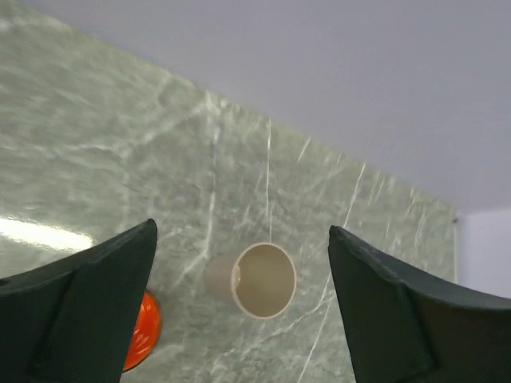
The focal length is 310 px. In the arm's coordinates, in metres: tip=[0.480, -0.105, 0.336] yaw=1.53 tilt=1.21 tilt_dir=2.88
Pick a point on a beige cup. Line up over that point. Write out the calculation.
Beige cup: at (256, 279)
Going straight down, the gripper lands at: (132, 260)
Gap right in the picture ≈ 0.161 m
Gap up in the picture ≈ -0.021 m
Picture right, in the arm's axes = (cos(yaw), sin(yaw)) = (cos(1.53), sin(1.53)) = (0.041, 0.999)
Picture up, in the arm's axes = (-sin(yaw), cos(yaw)) = (-0.999, 0.041)
Move = gap right × picture right + gap up × picture up = 0.161 × (0.041, 0.999) + (-0.021) × (-0.999, 0.041) = (0.028, 0.160) m
New position = tip + move = (0.480, -0.105) + (0.028, 0.160) = (0.508, 0.055) m
Length of the move = √(0.028² + 0.160²) = 0.162 m
Already lined up (within 0.02 m)? 0.162 ≥ 0.02, so no
